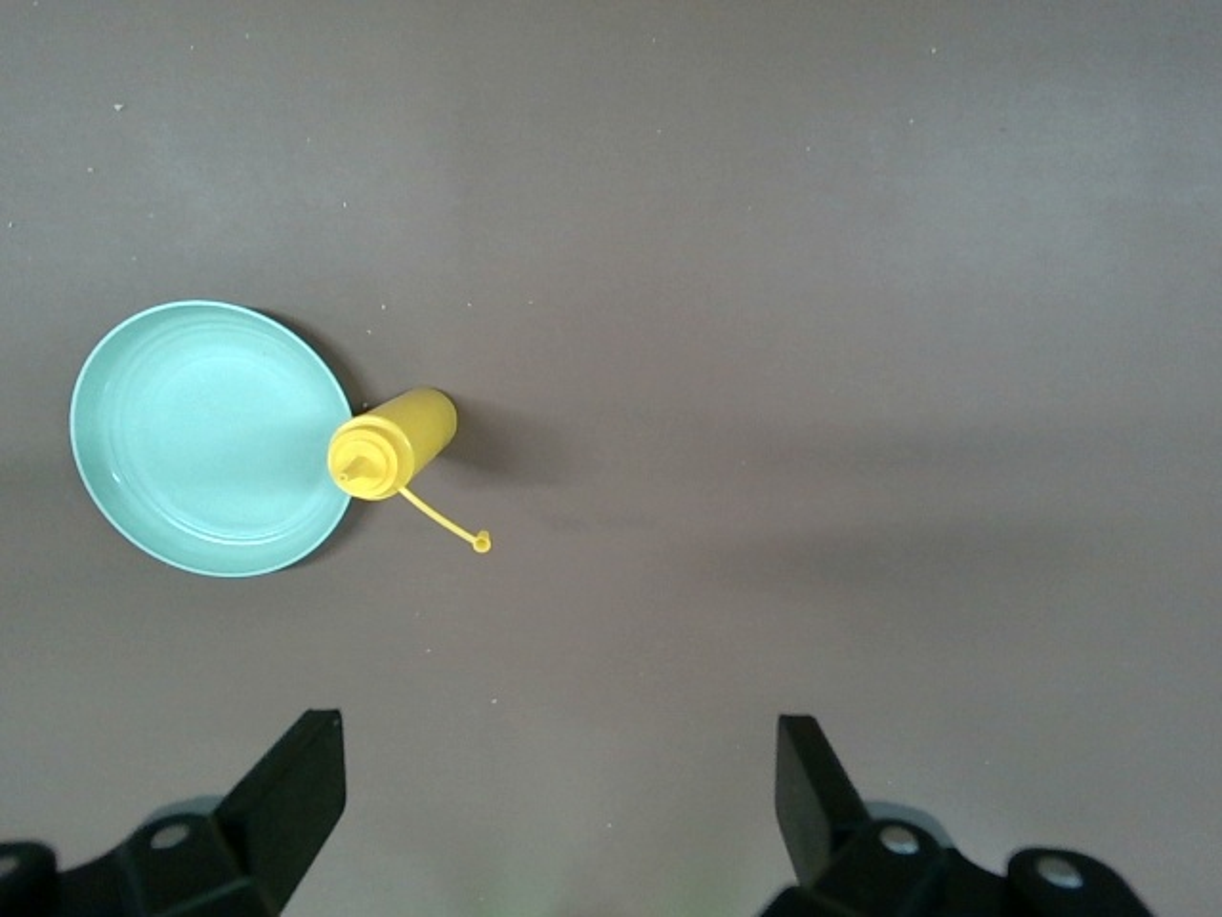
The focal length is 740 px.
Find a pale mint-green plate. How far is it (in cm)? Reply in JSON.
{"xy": [210, 411], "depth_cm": 53.1}
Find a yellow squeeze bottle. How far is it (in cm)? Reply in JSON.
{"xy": [379, 449], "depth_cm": 39.1}
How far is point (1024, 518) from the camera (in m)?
0.568
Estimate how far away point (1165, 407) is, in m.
0.550
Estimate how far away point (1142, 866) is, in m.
0.645
